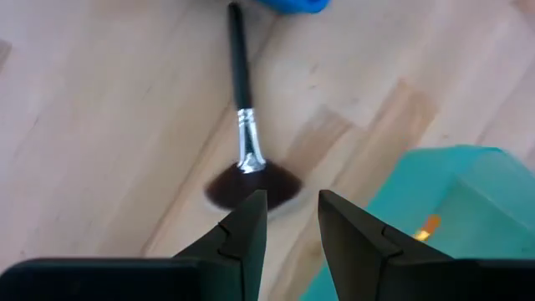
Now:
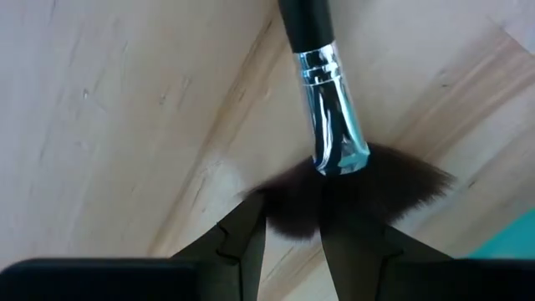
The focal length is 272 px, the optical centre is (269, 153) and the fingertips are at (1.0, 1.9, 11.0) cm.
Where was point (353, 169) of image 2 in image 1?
[255, 169]
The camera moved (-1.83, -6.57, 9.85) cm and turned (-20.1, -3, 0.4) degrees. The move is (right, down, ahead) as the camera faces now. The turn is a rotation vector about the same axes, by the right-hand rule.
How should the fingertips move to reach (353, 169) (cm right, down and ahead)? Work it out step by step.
Same point in image 1: (255, 169)
Lens distortion: small
Without the rotation = (255, 169) rotated by (20.1, 3, -0.4) degrees = (269, 71)
Shift in y = 71 - 169 = -98 px
Pixels from centre = 71 - 153 = -82 px
Depth = (focal length * move down - pixels from centre * move ahead) / shift = (272 * (-6.57) - (-82) * 9.85) / (-98) = (-1787.04 - (-807.7)) / (-98) = -979.34 / (-98) = 10.0 cm
Right of the camera = (x - centre x) * depth / focal length = (353 - 269) * 10.0 / 272 = 3.1 cm
Down from the camera = (y - centre y) * depth / focal length = (169 - 153) * 10.0 / 272 = 0.6 cm
Offset = (right, down, depth) - fingertips = (3.1, 0.6, 10.0) - (1.0, 1.9, 11.0) = (2.1, -1.3, -1.0) cm
Between the fingers? maybe
